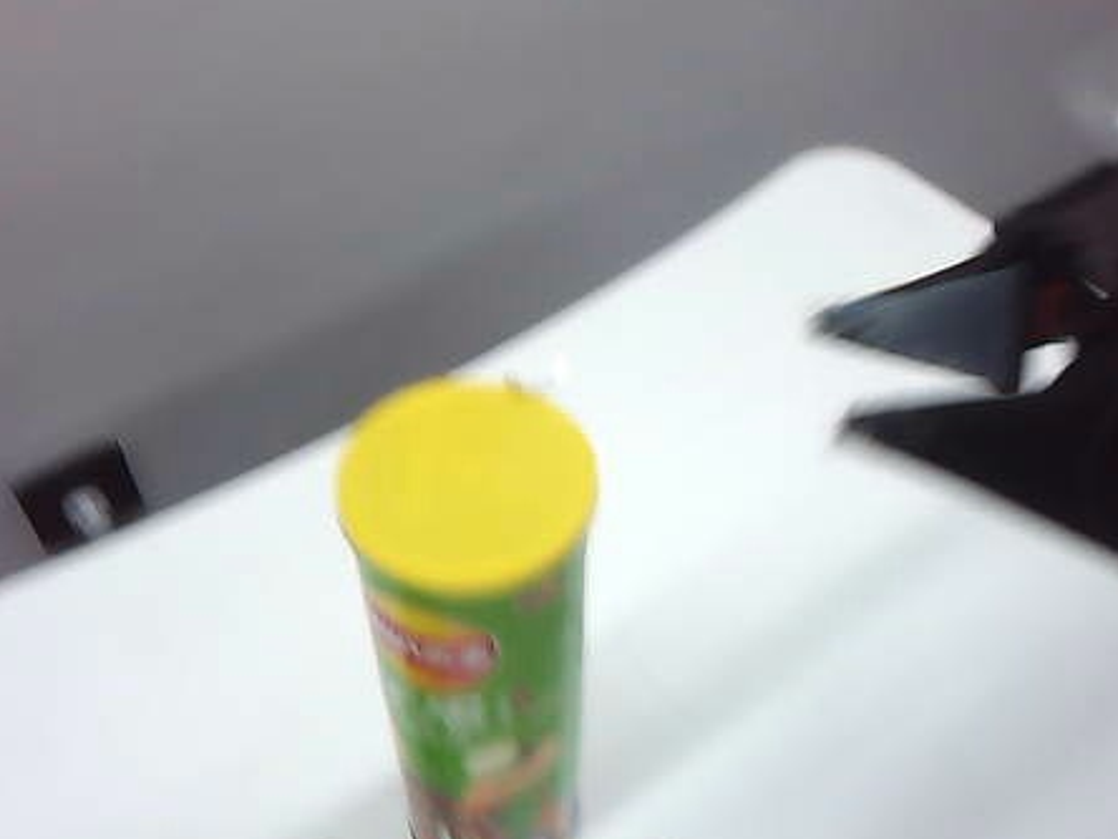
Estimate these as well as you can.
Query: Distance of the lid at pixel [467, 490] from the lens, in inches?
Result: The lid at pixel [467, 490] sits about 12.3 in away.
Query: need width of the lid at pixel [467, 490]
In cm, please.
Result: Roughly 7.0 cm.
